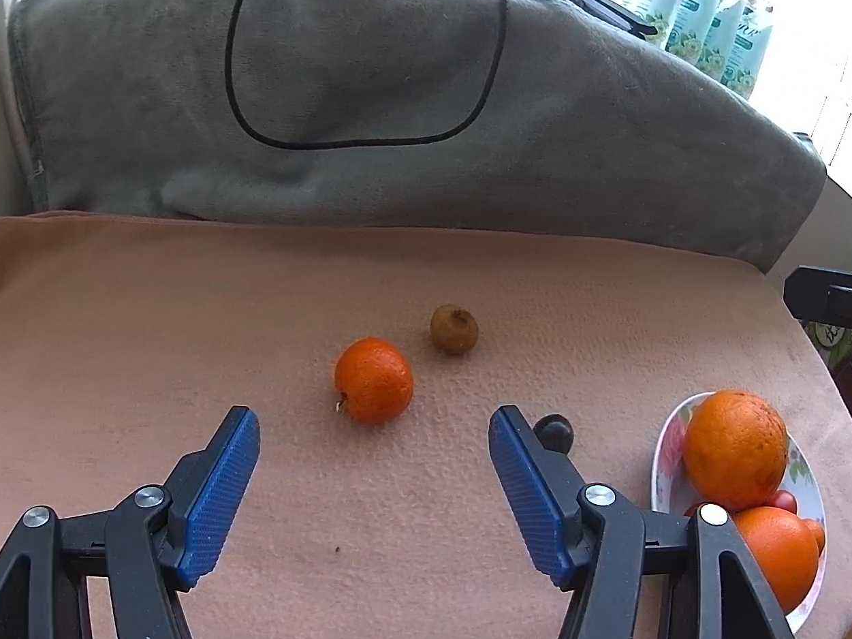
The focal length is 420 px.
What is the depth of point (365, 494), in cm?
18.0
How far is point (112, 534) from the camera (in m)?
0.058
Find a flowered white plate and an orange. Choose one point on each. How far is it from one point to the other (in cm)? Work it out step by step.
Flowered white plate: at (672, 488), depth ~ 17.0 cm
Orange: at (373, 378), depth ~ 18.7 cm
Gap across the image ~ 17.7 cm
Depth gap = 18.7 - 17.0 = 1.7 cm
Straight-line distance = sqrt(gap across the image**2 + depth gap**2) = sqrt(17.7**2 + 1.7**2) = 17.8 cm
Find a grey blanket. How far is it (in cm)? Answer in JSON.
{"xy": [596, 135], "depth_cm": 24.3}
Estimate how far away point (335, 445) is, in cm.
19.5
